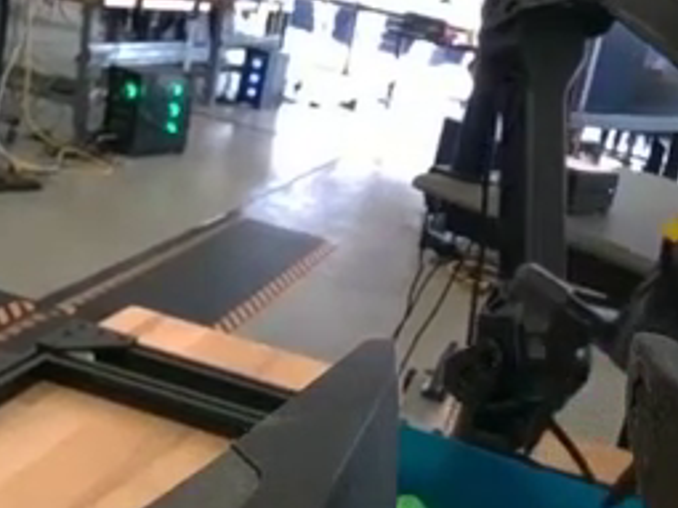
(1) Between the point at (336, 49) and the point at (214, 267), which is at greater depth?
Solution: point at (336, 49)
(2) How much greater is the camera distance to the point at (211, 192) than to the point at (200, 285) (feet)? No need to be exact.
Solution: 4
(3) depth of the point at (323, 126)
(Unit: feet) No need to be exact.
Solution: 18
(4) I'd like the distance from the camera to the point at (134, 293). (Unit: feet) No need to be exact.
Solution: 10
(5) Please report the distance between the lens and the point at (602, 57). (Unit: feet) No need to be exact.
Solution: 3
